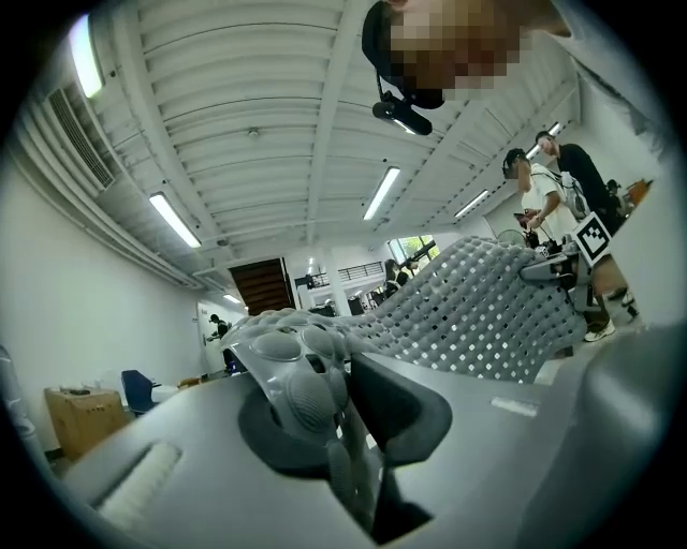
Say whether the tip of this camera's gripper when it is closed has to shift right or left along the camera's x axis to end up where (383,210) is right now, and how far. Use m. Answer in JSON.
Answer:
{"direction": "right", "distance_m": 0.865}

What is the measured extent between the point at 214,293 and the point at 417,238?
19.387 ft

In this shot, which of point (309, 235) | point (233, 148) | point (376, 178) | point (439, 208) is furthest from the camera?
point (439, 208)

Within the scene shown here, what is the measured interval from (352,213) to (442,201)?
249.2 centimetres

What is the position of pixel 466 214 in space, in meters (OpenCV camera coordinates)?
(4.450, -2.122, 4.947)

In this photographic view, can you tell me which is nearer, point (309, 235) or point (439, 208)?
point (309, 235)

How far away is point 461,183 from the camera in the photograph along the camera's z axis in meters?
3.068

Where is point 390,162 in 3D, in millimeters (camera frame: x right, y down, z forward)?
(695, -1685, 2149)

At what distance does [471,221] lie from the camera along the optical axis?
15.379ft

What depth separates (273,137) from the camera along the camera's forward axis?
1.348 m

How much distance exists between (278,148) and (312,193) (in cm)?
80.5

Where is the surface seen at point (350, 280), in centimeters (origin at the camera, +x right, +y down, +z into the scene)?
(16.7, 20.7, 446.3)

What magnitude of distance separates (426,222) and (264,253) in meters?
4.585

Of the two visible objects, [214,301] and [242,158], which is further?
[214,301]

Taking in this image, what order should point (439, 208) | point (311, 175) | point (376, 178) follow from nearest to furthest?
1. point (311, 175)
2. point (376, 178)
3. point (439, 208)

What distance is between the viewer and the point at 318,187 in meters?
2.081

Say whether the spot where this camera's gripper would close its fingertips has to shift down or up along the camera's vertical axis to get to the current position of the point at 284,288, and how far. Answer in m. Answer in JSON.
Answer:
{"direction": "down", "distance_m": 0.346}

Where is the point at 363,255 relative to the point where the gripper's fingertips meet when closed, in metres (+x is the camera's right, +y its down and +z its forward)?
(0.527, -0.541, 4.444)

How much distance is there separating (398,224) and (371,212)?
1.681m

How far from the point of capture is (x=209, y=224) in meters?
1.946

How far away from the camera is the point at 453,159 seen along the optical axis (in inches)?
90.37

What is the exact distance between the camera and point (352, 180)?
2.333 metres

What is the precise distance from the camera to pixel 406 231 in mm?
4334

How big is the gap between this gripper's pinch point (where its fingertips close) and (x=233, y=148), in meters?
2.147

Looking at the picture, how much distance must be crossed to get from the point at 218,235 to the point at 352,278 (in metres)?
3.299

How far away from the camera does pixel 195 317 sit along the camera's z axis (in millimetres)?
2887
